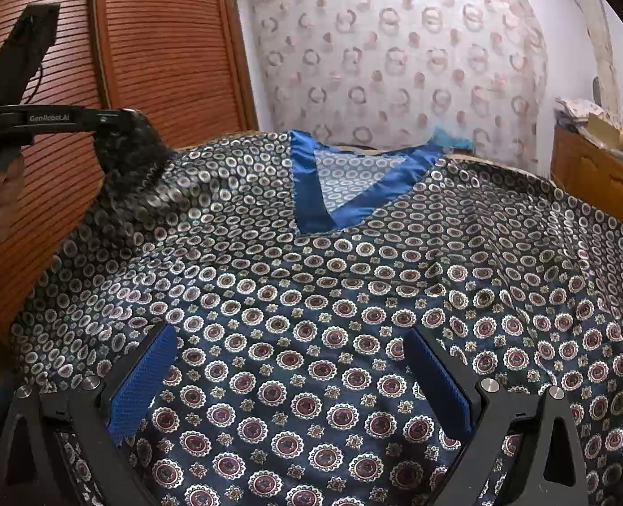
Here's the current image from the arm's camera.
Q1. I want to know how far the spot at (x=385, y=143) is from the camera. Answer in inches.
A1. Looks like 76.5 inches.

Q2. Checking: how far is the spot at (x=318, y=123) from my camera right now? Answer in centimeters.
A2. I'd estimate 203.2 centimeters.

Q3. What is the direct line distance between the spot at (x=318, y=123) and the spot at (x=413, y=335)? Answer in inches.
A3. The distance is about 86.6 inches.

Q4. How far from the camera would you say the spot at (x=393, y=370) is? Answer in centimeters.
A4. It's about 14.3 centimeters away.

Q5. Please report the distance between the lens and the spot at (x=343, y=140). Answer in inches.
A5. About 80.4 inches.

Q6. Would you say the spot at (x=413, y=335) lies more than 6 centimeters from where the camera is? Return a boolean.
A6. True

